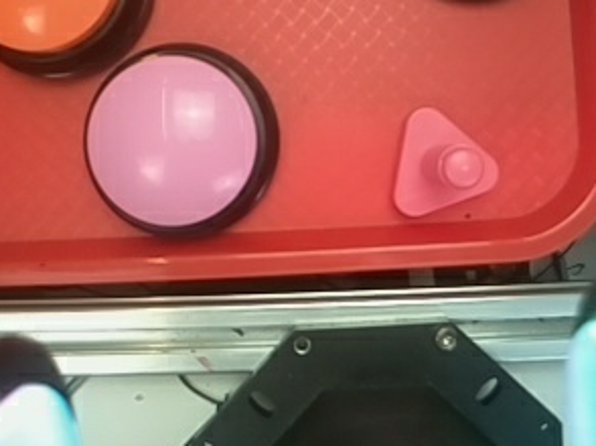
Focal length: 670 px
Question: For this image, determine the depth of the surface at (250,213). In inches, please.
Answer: 11.5 in.

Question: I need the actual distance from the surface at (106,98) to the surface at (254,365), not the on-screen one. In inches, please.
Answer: 4.9 in.

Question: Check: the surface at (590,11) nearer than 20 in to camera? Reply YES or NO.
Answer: YES.

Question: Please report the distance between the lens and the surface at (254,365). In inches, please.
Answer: 11.4 in.

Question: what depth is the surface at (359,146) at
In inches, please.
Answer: 11.5 in.

